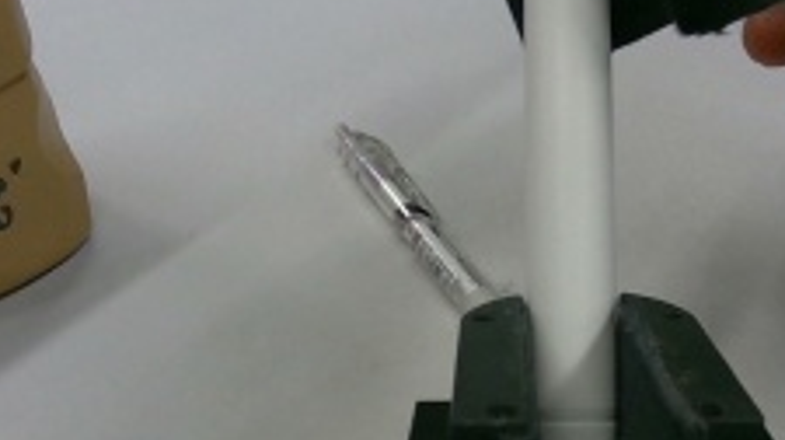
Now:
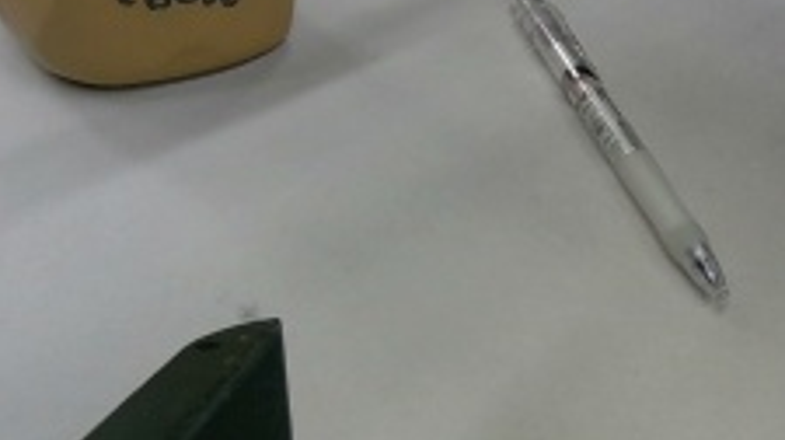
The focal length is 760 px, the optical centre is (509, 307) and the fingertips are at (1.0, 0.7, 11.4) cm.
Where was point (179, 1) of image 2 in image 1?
out of view
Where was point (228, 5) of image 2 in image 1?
out of view
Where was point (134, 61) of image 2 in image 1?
out of view
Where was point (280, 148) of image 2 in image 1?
[87, 367]
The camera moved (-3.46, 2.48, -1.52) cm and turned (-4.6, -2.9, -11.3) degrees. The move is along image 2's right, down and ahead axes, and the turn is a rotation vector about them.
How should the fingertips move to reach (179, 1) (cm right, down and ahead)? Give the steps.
In image 1: out of view, so can't triangulate
Estimated depth ≈ 20.2 cm
Right of the camera = (x - centre x) × depth / focal length = (179 - 509) × 20.2 / 760 = -8.8 cm
Down from the camera = (y - centre y) × depth / focal length = (1 - 307) × 20.2 / 760 = -8.1 cm
From the fingertips = (right, down, depth) - fingertips = (-8.8, -8.1, 20.2) - (1.0, 0.7, 11.4) = (-9.8, -8.8, 8.8) cm
Between the fingers? no
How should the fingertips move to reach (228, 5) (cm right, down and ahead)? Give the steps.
In image 1: out of view, so can't triangulate
Estimated depth ≈ 21.2 cm
Right of the camera = (x - centre x) × depth / focal length = (228 - 509) × 21.2 / 760 = -7.8 cm
Down from the camera = (y - centre y) × depth / focal length = (5 - 307) × 21.2 / 760 = -8.4 cm
From the fingertips = (right, down, depth) - fingertips = (-7.8, -8.4, 21.2) - (1.0, 0.7, 11.4) = (-8.8, -9.1, 9.8) cm
Between the fingers? no
